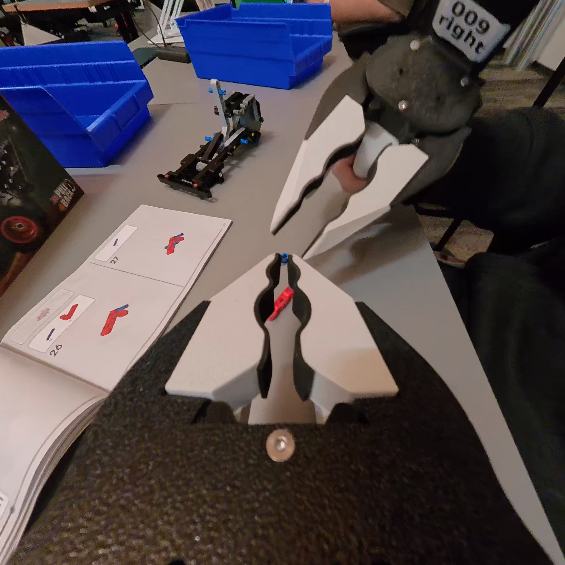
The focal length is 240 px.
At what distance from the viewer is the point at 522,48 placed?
2.477 metres

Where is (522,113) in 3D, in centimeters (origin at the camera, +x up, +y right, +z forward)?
(16.5, 23.4, 23.1)

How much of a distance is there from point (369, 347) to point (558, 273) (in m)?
0.253

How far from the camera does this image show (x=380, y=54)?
15.4 cm

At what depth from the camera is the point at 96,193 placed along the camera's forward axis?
32.3 cm

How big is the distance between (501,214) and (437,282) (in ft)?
0.440

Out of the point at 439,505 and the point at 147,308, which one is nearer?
the point at 439,505

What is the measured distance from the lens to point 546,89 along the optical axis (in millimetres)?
589

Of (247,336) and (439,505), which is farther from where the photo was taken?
(247,336)

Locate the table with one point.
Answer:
[275, 128]

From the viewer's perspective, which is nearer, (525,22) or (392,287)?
(392,287)

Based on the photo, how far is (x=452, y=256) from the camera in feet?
3.569

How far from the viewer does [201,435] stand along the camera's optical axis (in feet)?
0.169

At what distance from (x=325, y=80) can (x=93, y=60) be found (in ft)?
1.471

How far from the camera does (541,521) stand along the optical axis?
0.125 m

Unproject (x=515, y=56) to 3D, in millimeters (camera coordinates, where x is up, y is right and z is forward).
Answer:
(2428, 2504, 2549)

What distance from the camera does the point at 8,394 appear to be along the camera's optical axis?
15.2 centimetres

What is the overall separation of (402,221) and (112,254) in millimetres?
317
